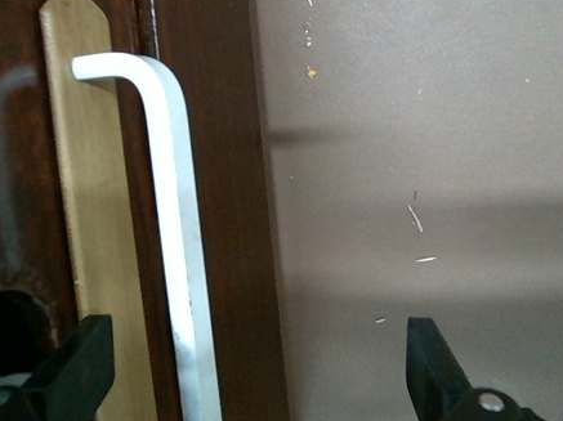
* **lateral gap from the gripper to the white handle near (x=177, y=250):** Left by 24 mm.
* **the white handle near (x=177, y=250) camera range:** 148 mm.
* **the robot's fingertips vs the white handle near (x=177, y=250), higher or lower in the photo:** Lower.
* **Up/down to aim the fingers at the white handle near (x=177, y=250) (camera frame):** Up.
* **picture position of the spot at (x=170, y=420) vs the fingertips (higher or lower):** Lower.
